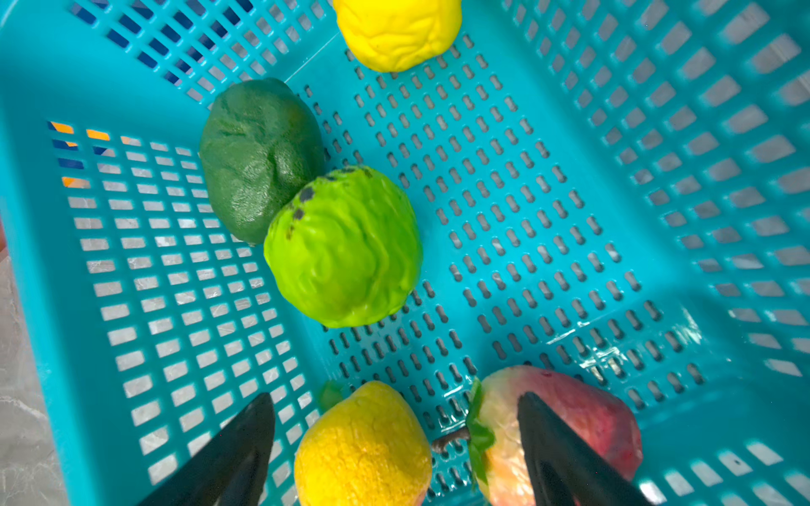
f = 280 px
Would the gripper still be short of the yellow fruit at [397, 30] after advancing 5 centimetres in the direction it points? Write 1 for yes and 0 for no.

1

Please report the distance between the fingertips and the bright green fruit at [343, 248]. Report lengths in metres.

0.061 metres

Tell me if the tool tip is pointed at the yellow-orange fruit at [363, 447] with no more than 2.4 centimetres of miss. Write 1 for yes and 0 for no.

0

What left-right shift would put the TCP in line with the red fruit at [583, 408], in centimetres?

Right by 7.2 centimetres

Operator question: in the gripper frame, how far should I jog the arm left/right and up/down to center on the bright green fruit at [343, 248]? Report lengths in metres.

Left by 0.024 metres and up by 0.034 metres

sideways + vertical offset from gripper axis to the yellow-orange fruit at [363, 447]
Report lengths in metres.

Left by 0.014 metres and down by 0.034 metres

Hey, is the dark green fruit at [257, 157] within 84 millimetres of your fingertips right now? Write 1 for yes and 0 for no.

0

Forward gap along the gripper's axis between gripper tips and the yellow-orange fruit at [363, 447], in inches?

0.3 inches

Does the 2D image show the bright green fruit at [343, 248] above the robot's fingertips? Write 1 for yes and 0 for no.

1

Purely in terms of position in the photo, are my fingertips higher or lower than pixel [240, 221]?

Lower

